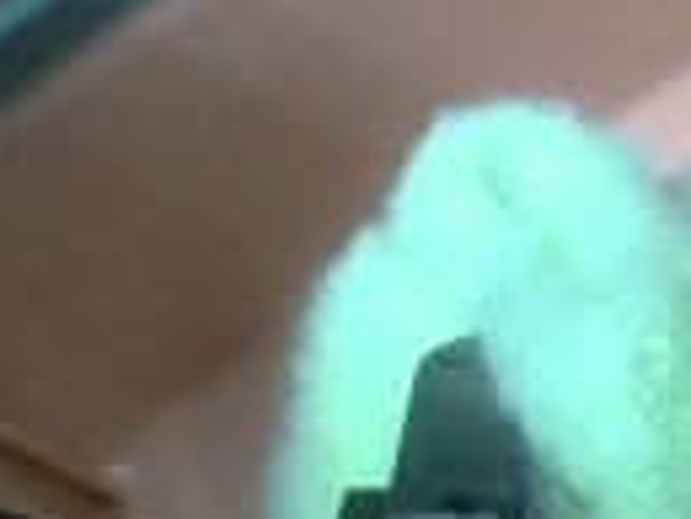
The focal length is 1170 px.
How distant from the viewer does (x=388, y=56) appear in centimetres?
20.3

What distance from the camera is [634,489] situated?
7.7 cm

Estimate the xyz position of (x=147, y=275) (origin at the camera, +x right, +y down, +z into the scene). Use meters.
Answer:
(-0.035, 0.003, 0.220)

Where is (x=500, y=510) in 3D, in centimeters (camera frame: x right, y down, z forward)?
(1.0, 1.6, 7.2)

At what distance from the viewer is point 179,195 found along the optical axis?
211mm

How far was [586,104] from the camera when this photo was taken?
0.22 m

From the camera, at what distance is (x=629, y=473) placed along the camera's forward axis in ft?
0.26

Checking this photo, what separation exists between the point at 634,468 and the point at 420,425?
0.02 metres

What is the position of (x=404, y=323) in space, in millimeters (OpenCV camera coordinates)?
(5, 5, 98)

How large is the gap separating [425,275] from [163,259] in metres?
0.13

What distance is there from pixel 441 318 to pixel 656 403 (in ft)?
0.07

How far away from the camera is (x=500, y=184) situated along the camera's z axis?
94 mm

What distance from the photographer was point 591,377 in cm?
8.0

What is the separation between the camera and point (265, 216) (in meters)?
0.22

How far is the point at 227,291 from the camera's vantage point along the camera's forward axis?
0.23 metres
